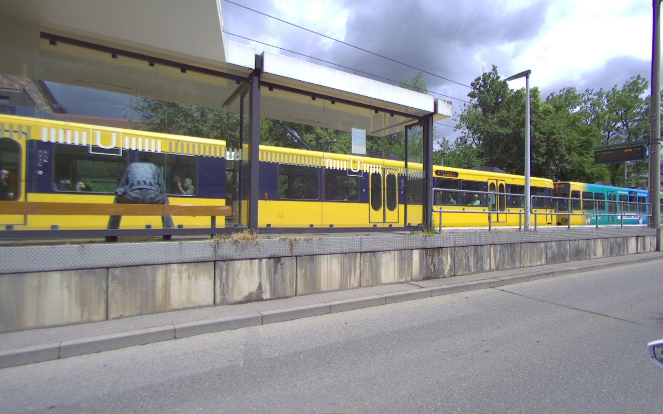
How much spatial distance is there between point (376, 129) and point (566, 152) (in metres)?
26.0

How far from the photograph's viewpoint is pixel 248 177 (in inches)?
191

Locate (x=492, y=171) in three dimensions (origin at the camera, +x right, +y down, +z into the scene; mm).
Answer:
(7867, -1830, 16891)

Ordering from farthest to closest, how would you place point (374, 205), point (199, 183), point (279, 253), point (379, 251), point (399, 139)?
point (399, 139), point (374, 205), point (199, 183), point (379, 251), point (279, 253)

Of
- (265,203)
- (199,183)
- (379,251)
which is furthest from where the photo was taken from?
(265,203)

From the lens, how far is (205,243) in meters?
4.49

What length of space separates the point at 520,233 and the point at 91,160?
870 centimetres

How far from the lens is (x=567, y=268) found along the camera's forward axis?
27.5 feet

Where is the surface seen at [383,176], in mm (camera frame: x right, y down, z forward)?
(1936, -1225, 13227)

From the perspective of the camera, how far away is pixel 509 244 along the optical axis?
809 cm

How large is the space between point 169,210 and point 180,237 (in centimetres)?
39

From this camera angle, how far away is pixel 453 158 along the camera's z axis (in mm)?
25159

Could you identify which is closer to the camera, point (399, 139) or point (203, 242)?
point (203, 242)

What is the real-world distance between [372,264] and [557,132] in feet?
90.9

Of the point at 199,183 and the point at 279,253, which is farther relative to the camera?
the point at 199,183

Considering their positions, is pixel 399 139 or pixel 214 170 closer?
pixel 214 170

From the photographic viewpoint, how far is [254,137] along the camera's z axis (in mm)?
4996

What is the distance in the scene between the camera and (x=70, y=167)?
3888mm

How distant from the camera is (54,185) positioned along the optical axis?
8.45 meters

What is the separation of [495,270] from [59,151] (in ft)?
25.1

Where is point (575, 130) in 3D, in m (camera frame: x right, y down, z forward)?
(22.60, -7.12, 31.81)

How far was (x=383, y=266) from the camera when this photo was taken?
240 inches

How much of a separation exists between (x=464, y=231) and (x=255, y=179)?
4692mm
